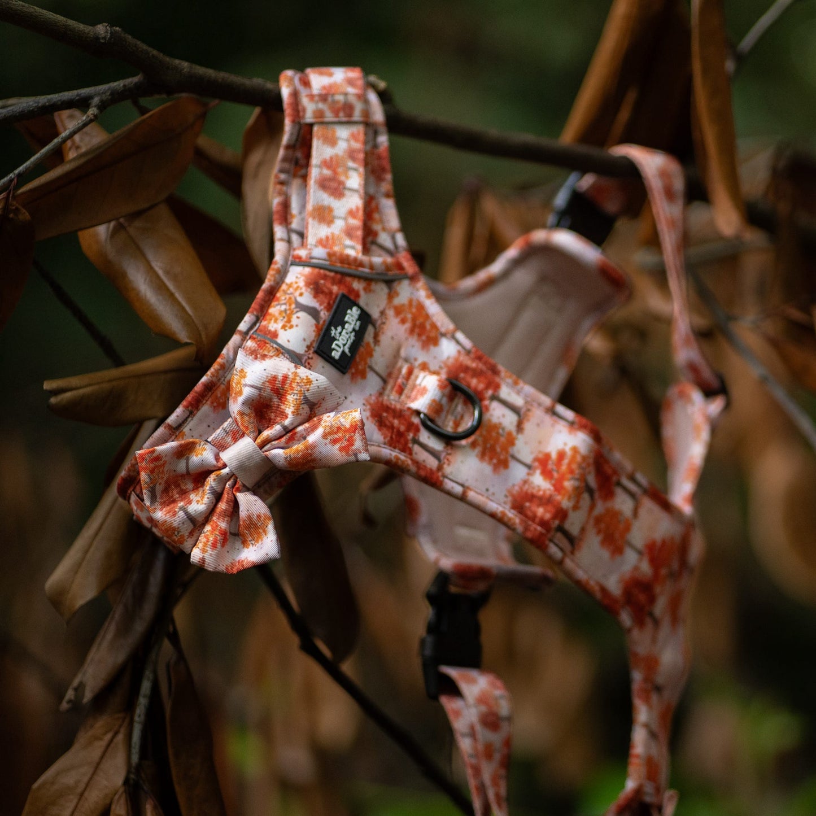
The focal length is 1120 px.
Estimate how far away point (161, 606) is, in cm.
44.0
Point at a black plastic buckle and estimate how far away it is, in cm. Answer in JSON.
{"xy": [450, 632], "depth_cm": 50.6}
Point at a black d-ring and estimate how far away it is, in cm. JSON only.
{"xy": [456, 433], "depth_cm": 43.9}
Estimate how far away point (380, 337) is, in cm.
45.2
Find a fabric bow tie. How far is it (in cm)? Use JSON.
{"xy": [247, 462], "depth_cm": 39.9}
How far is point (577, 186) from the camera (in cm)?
56.2
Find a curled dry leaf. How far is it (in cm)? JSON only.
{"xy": [150, 260], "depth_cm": 44.4}
